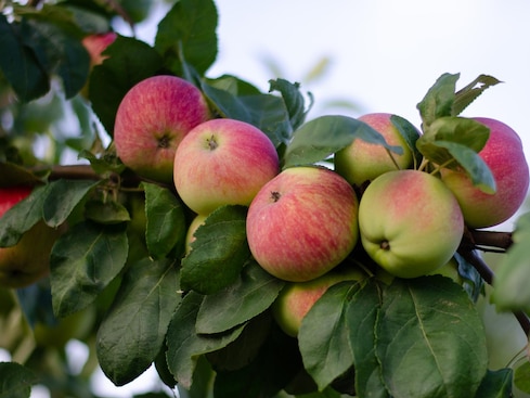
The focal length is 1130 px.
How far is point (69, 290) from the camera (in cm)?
75.8
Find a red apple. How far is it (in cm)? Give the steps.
Pixel: (302, 223)
Edges: (263, 268), (341, 178)
Apparent span = sqrt((341 - 263)^2 + (268 - 178)^2) = 119 px
Real span: about 7.2 cm
Depth = focal length * real span / apparent span = 1130 * 7.2 / 119 = 68.4 cm
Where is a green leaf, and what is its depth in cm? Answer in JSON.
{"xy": [428, 348], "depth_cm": 64.8}
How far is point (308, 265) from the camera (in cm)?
68.1
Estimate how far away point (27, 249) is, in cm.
83.8
